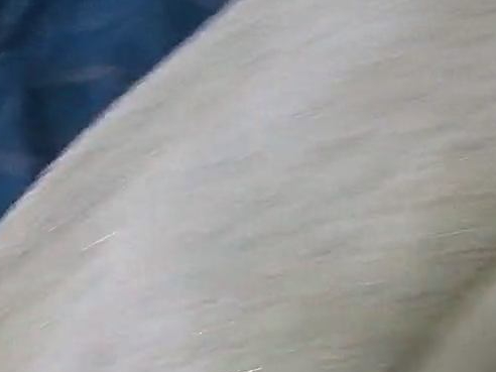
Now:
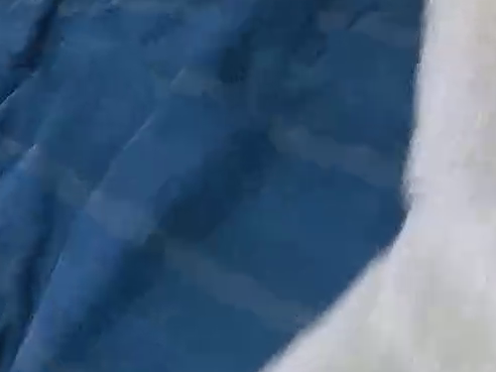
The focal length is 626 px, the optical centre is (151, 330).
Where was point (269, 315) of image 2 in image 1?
hidden
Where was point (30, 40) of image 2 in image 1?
out of view
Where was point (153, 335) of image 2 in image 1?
hidden
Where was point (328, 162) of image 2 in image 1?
out of view
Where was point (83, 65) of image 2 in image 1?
out of view
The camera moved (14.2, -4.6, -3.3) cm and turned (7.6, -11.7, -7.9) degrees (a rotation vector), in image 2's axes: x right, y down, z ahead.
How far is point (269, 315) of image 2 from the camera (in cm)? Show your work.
In image 1: hidden, so can't triangulate
Depth by eye ≈ 25.2 cm
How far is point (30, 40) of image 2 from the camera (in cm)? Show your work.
In image 1: out of view, so can't triangulate
Depth by eye ≈ 44.1 cm
